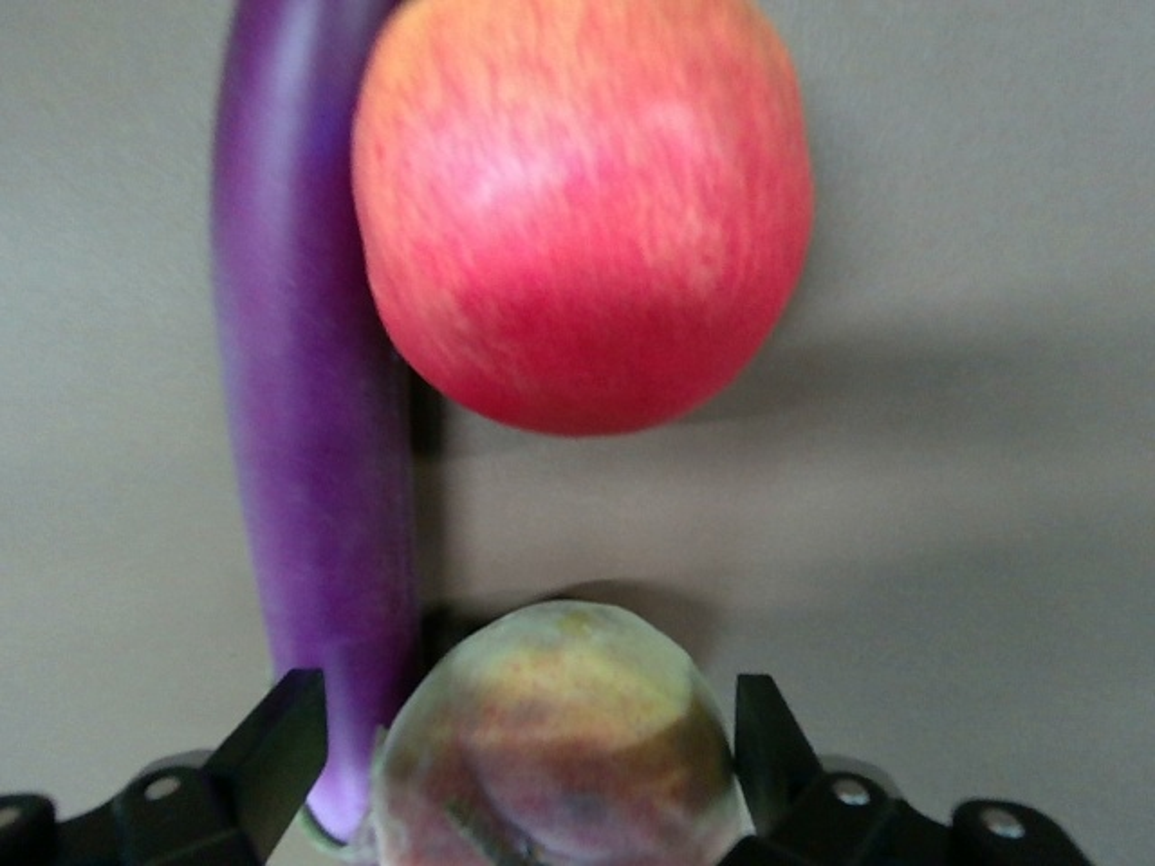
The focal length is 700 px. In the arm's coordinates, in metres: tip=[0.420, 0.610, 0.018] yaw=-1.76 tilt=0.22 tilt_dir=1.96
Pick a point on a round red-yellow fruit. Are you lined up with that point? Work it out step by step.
Round red-yellow fruit: pixel (583, 190)
Going straight down, the gripper lands at: (536, 690)
Error right in the image ≈ 0.020 m
Error up in the image ≈ 0.106 m
Image right, in the arm's axes = (cos(yaw), sin(yaw)) = (cos(-1.76), sin(-1.76)) = (-0.188, -0.982)
Image up, in the arm's axes = (-sin(yaw), cos(yaw)) = (0.982, -0.188)
Move = error right × image right + error up × image up = 0.020 × (-0.188, -0.982) + 0.106 × (0.982, -0.188) = (0.100, -0.040) m
New position = tip + move = (0.420, 0.610) + (0.100, -0.040) = (0.520, 0.570) m
Distance to move = √(0.100² + (-0.040)²) = 0.108 m
Lined up (within 0.02 m)? 0.108 ≥ 0.02, so no
